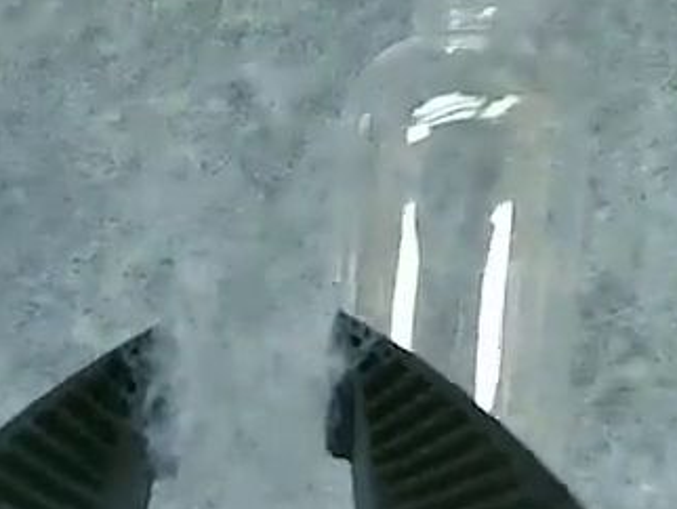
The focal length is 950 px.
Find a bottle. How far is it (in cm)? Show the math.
Location: (463, 205)
Edges: (338, 203), (584, 218)
Span in the image = √((584 − 338)² + (218 − 203)²) = 246 px
Actual span ≈ 4.5 cm
Depth = focal length × actual span ÷ span in the image = 950 × 4.5 ÷ 246 = 17.4 cm
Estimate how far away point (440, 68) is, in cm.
17.7
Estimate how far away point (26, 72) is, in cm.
19.3
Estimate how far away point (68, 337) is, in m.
0.196
